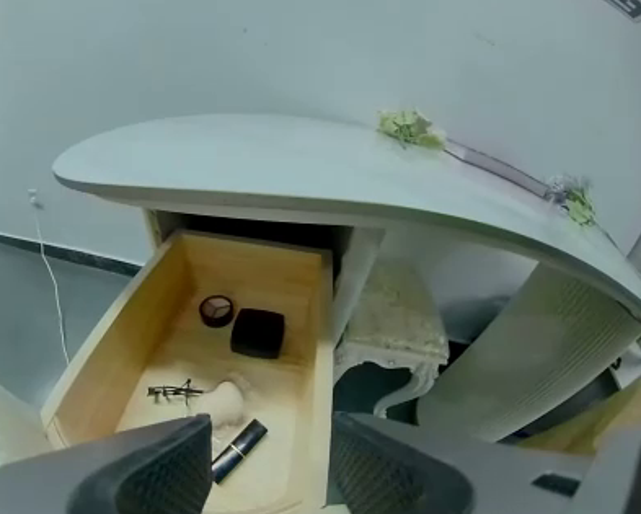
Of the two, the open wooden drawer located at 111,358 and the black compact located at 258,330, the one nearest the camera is the open wooden drawer.
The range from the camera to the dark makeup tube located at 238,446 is 190 mm.
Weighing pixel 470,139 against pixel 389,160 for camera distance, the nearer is pixel 389,160.
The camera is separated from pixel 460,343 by 1031 mm.
